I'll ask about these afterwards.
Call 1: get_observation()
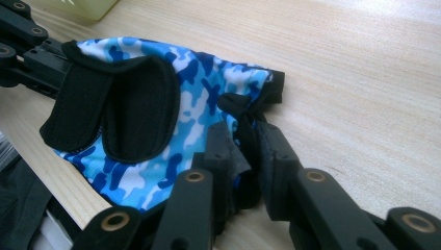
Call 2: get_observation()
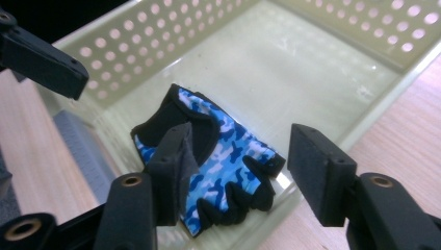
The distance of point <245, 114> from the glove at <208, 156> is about 69 mm.
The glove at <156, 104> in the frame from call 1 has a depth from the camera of 95 mm.
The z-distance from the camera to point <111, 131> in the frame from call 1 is 105 mm.
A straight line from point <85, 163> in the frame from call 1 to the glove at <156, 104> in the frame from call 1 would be 54 mm long.
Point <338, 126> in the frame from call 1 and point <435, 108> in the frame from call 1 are 42 mm apart.
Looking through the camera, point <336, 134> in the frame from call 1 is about 109 mm away.
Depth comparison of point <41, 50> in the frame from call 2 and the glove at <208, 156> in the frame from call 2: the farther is the glove at <208, 156> in the frame from call 2.
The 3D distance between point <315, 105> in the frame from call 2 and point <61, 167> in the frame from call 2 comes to 259 mm.
